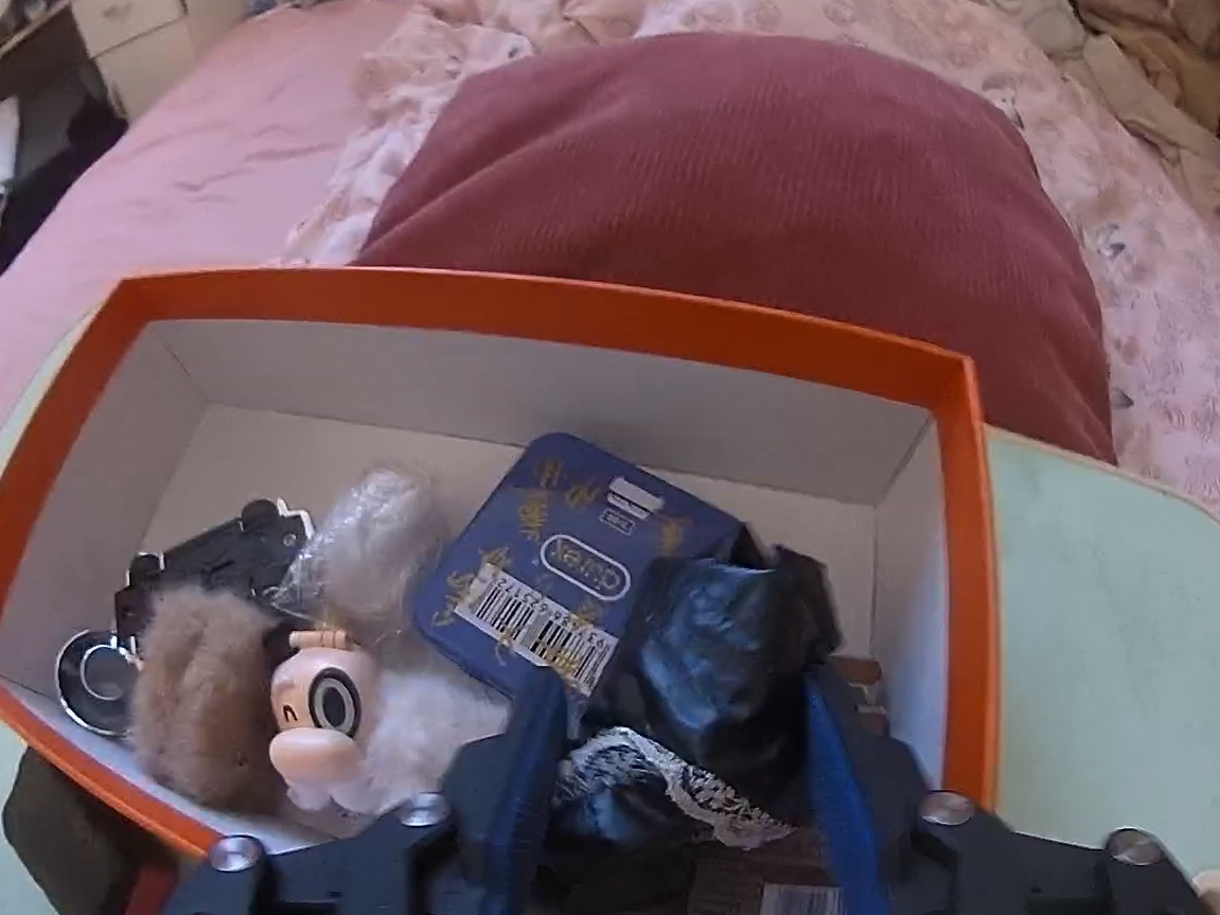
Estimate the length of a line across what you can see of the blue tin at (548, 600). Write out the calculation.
Actual size ≈ 6.6 cm
Endpoints: (484, 680), (651, 474)
Apparent size = √((651 - 484)² + (680 - 474)²) = 265 px
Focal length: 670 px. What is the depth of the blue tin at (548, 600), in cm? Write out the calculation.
Distance = focal length × actual size / apparent size = 670 × 6.6 / 265 = 16.7 cm
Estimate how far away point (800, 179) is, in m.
0.219
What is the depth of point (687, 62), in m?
0.253
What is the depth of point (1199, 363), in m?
0.375
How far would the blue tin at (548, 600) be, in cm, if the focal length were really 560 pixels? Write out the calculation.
Distance = focal length × actual size / apparent size = 560 × 6.6 / 265 = 13.9 cm
